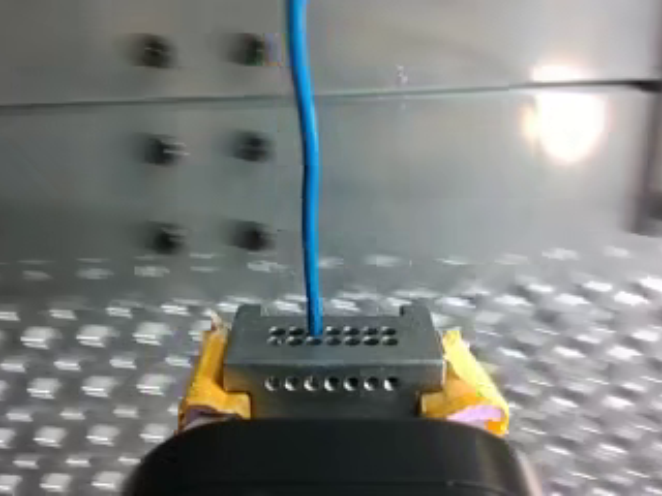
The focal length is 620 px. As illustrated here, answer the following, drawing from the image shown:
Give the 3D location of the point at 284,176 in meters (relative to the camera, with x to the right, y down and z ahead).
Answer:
(-0.015, -0.024, 0.207)

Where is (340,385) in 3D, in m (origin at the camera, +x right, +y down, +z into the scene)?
(0.002, 0.026, 0.116)

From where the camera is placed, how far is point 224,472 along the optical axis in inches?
2.97

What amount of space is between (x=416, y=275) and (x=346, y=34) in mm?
83

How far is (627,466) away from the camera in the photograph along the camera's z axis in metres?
0.237

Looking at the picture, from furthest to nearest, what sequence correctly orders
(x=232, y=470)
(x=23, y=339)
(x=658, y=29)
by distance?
(x=23, y=339), (x=658, y=29), (x=232, y=470)

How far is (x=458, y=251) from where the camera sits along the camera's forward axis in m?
0.215

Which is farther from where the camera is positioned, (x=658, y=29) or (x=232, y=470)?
(x=658, y=29)

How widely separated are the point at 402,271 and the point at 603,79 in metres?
0.088

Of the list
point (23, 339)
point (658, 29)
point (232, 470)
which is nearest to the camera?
point (232, 470)

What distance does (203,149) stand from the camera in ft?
0.673

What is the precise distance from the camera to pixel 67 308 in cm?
21.8

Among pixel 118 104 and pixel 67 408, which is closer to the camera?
pixel 118 104

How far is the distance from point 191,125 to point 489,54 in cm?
9.7

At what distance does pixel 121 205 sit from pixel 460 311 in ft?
0.402

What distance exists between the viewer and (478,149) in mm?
206

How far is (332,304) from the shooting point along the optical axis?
21.9 centimetres

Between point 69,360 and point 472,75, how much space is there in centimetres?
17.0

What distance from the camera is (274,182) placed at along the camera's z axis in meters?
0.208

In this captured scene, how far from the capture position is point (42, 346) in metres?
0.222

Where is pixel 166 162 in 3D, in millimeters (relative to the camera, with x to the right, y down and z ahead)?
(-54, -28, 206)

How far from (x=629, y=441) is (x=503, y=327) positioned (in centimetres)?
6.8
